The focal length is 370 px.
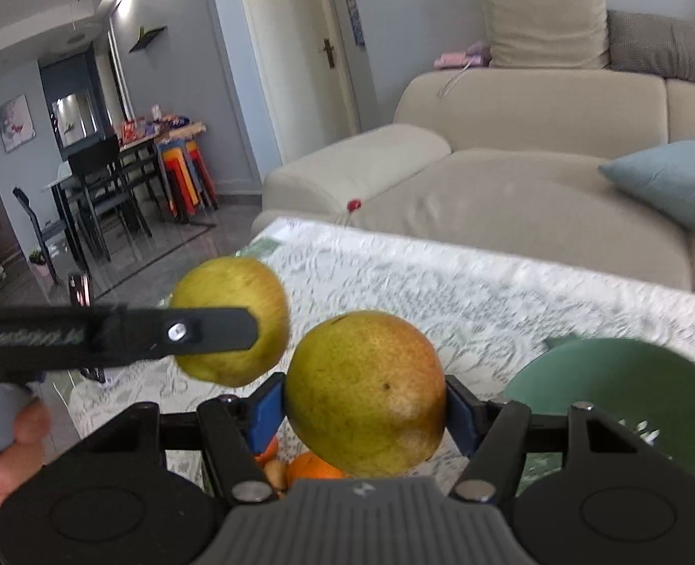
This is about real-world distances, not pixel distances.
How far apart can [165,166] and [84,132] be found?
2996 millimetres

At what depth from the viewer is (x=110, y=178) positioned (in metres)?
2.61

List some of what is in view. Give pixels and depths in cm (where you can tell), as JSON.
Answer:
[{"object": "green bowl", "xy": [675, 386], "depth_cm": 20.4}, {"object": "reddish pear", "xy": [366, 394], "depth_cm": 10.7}, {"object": "lace-covered table", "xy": [523, 294]}]

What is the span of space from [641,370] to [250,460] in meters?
0.30

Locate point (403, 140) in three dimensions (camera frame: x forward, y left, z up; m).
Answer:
(1.169, -0.177, 0.461)

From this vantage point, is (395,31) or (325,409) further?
(395,31)

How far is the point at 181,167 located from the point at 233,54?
89.0cm

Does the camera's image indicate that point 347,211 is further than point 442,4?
No

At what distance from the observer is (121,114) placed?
363.2 cm

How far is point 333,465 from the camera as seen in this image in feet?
0.38

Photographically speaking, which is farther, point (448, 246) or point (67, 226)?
point (67, 226)

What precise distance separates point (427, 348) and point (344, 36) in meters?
3.20

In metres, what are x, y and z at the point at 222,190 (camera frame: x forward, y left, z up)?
(2.795, 0.971, 0.716)

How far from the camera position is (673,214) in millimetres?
498

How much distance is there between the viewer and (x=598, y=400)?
0.840 feet

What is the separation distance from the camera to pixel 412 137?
119.3 cm

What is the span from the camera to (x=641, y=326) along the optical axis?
34.2cm

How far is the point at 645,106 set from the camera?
77.8cm
